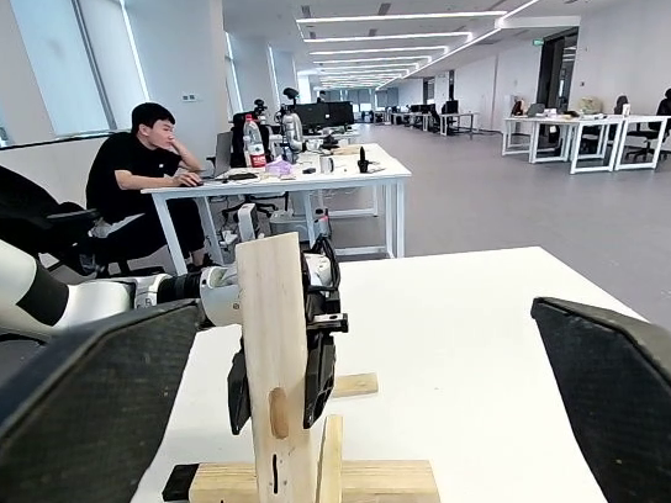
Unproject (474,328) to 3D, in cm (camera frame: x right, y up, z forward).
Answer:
(21.0, -11.6, 54.6)

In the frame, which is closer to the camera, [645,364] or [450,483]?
[645,364]

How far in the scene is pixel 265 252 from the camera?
0.217 metres

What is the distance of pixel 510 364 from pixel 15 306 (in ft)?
1.682

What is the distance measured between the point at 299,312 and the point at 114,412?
6.26 inches

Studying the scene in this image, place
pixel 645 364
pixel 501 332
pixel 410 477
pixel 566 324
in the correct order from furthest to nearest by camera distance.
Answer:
1. pixel 501 332
2. pixel 410 477
3. pixel 566 324
4. pixel 645 364

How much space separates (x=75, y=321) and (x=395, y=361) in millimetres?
352

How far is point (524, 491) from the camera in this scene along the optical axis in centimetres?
29.9

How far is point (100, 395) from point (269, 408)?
0.174 meters

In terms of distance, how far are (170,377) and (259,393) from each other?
0.150 meters

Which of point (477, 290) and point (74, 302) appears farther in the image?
point (477, 290)

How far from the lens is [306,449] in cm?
22.9

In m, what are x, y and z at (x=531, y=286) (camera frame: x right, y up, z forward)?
(0.353, -0.063, 0.653)

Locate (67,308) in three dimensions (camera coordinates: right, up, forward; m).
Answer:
(-0.239, -0.052, 0.349)

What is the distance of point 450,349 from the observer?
0.502 meters

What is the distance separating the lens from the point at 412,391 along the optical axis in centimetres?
43.2

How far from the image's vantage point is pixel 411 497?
28.8 cm

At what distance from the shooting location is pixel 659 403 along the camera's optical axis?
53 millimetres

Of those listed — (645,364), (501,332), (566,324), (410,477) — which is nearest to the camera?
(645,364)

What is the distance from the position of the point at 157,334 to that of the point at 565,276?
0.760 metres

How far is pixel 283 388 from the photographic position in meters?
0.223

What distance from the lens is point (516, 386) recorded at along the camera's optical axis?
0.420m

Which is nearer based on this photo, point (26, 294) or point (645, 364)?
point (645, 364)
